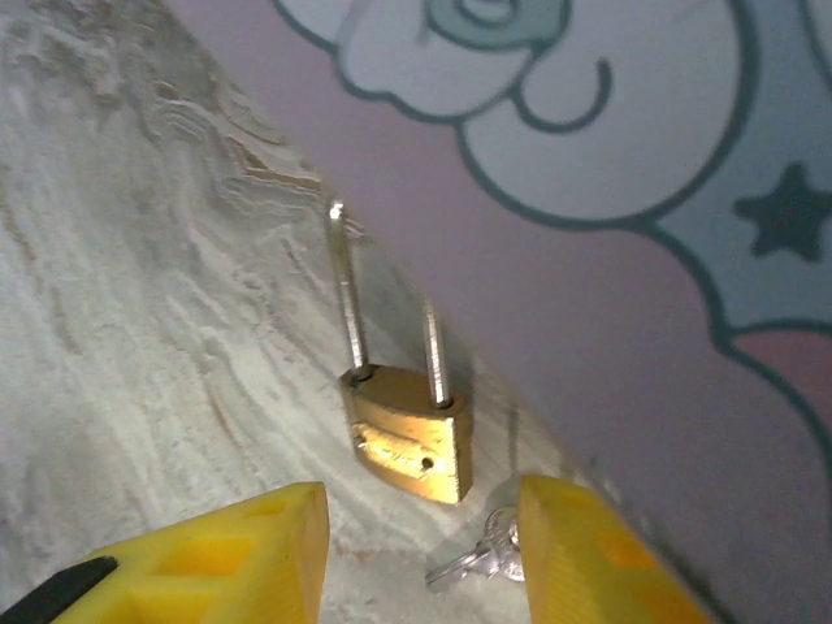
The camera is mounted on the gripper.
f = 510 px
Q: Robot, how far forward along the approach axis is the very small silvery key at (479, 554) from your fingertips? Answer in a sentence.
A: Projected onto the approach axis, the distance from the fingertips to the very small silvery key at (479, 554) comes to 0.6 inches.
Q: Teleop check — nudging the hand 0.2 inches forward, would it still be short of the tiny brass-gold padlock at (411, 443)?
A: Yes.
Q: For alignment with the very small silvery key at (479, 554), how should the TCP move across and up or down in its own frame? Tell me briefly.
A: Move 0.5 inches to the right and 1.2 inches down.
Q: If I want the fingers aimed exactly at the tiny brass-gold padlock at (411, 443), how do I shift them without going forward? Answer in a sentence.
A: Relative to where the gripper currently aims, the tiny brass-gold padlock at (411, 443) lies 0.1 inches to the left and 0.0 inches up.
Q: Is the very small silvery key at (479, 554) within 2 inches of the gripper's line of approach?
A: Yes.
